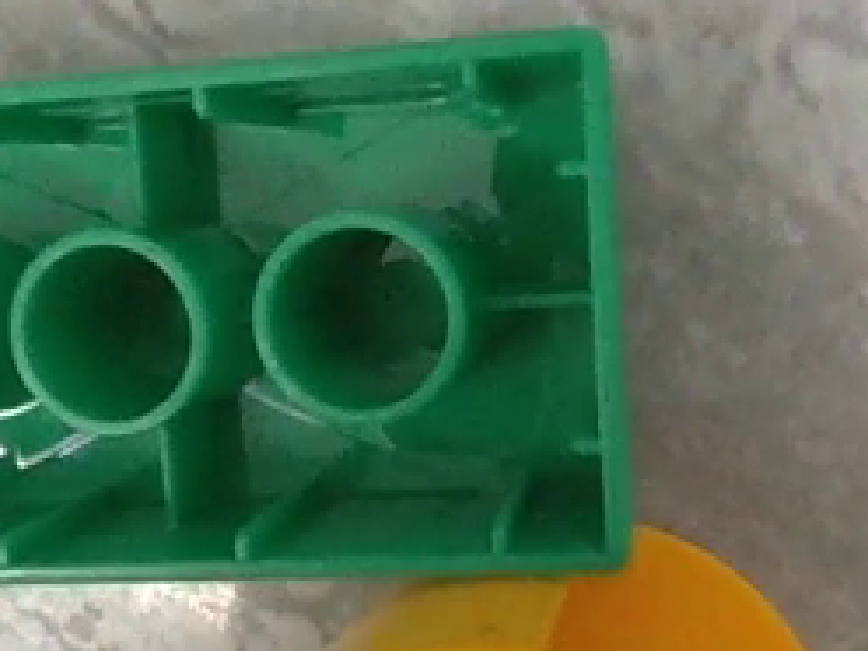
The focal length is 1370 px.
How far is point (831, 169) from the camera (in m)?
0.10
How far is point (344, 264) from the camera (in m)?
0.10
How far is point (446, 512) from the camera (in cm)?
9.8
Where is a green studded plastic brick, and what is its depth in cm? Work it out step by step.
Pixel: (271, 316)
Edges: (106, 76), (147, 574)
Size in pixels = √((147 - 106)² + (574 - 76)²) = 500 px
Real size ≈ 3.3 cm
Depth = focal length · real size / size in pixels = 1370 · 3.3 / 500 = 9.0 cm
